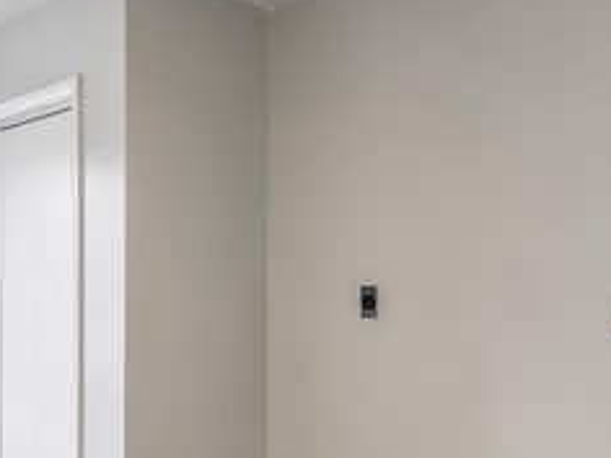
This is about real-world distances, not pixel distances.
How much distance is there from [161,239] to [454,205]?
0.98 metres

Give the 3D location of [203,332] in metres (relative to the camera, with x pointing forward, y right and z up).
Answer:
(2.90, -0.39, -0.39)

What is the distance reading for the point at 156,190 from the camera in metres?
2.75

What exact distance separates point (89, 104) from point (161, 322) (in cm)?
82

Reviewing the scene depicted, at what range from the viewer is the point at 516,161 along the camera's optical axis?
262cm

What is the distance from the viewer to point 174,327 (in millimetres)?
2789

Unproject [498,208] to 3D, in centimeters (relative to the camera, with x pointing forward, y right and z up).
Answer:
(264, 57, 5)

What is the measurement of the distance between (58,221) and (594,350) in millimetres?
1881

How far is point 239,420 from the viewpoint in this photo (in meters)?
3.03

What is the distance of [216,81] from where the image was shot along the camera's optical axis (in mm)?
3030

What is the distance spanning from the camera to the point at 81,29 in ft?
9.40

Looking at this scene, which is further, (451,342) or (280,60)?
(280,60)

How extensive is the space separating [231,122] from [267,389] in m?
1.06

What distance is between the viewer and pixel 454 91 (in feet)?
9.07

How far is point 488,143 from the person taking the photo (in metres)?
2.68

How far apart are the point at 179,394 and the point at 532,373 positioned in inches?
45.7

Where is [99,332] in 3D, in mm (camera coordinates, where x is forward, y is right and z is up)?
(2707, -733, -367)

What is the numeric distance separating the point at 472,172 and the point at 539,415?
784 mm

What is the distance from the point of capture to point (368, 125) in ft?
9.69
